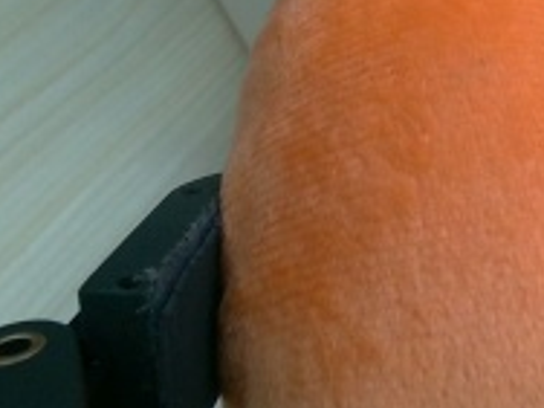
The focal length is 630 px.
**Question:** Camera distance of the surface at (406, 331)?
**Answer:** approx. 58 millimeters

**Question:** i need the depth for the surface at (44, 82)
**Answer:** approx. 312 millimeters

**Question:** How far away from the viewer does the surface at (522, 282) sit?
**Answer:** approx. 56 millimeters

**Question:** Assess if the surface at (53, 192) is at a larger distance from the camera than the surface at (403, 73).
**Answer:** yep

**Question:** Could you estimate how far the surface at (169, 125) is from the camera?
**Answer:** approx. 297 millimeters

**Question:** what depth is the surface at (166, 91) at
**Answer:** approx. 307 millimeters

